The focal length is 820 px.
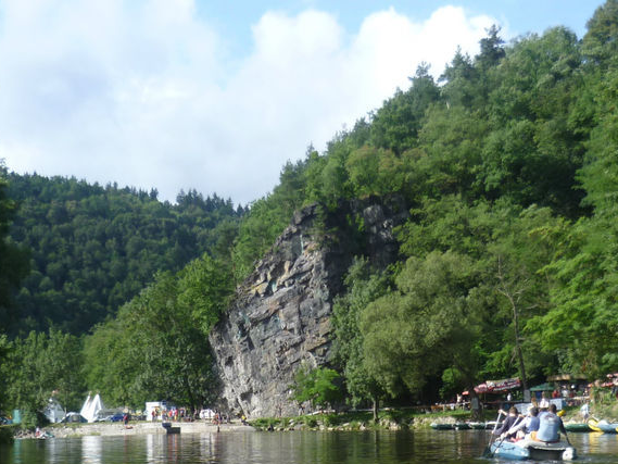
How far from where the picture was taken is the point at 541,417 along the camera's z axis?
21.4 metres

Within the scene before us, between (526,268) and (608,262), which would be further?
(526,268)

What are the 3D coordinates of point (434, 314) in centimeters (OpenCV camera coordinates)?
(972, 636, 6341)

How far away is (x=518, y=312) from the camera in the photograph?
212 ft

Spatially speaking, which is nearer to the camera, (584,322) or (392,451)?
(392,451)

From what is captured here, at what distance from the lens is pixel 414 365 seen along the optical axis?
6316 cm

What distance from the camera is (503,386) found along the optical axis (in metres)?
63.7

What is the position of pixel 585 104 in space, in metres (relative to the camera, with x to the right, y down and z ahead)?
(26.03, -11.94, 76.91)

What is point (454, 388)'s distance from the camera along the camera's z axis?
68.6m

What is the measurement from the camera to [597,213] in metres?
46.2

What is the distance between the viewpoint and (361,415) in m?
70.4

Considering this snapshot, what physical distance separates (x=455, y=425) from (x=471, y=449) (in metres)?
25.5

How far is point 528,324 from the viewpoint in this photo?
5475 centimetres

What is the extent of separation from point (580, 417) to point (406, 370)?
54.7ft

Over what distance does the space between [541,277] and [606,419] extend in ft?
59.6

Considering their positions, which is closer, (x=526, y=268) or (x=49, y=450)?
(x=49, y=450)

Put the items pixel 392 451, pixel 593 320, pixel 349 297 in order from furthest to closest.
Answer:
pixel 349 297
pixel 593 320
pixel 392 451

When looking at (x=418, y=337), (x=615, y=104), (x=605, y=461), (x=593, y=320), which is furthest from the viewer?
(x=418, y=337)

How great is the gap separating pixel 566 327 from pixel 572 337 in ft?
3.45

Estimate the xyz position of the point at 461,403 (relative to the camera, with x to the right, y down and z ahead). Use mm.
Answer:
(12099, 13642, 65460)

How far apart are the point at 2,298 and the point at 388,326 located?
34207 millimetres

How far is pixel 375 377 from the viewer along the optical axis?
64.8 metres

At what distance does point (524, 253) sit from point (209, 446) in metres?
33.0
